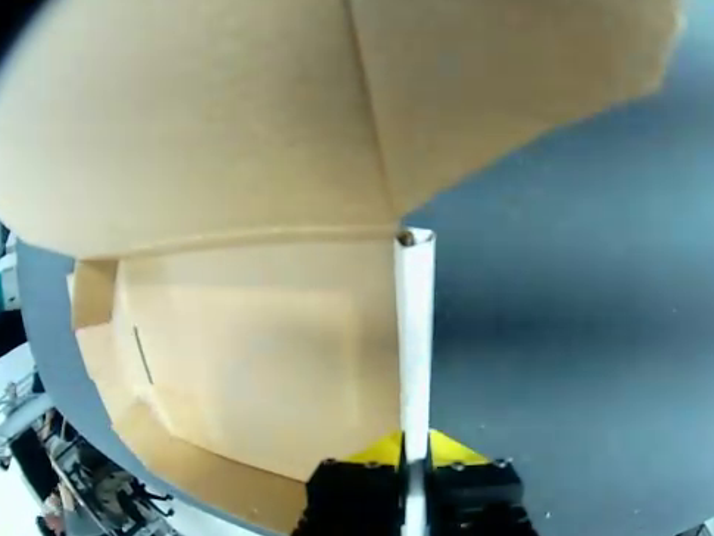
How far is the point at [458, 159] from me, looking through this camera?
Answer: 9.9 centimeters, roughly.
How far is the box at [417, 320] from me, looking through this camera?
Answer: 7.6 centimeters, roughly.
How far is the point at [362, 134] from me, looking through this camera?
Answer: 10.4 centimeters, roughly.
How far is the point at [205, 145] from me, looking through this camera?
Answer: 12.3 centimeters, roughly.
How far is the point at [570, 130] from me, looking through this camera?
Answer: 9.8 centimeters, roughly.
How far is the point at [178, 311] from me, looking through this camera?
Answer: 14.5 centimeters, roughly.
